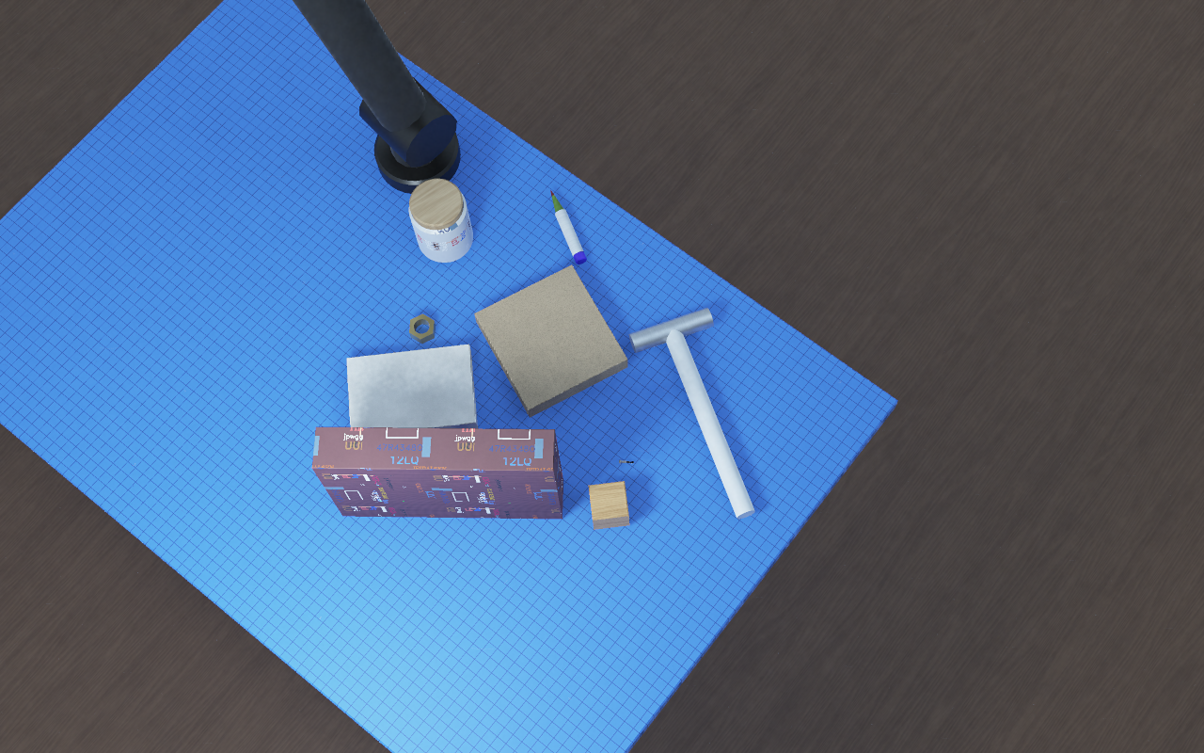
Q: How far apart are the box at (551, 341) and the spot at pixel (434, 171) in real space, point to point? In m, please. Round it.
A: 0.3 m
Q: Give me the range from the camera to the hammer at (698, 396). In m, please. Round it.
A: 2.1 m
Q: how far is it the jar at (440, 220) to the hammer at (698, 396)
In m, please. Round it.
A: 0.4 m
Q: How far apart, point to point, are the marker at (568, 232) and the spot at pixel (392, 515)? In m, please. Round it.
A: 0.5 m
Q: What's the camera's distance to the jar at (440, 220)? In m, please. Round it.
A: 2.1 m
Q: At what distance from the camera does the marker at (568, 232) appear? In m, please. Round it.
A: 2.2 m
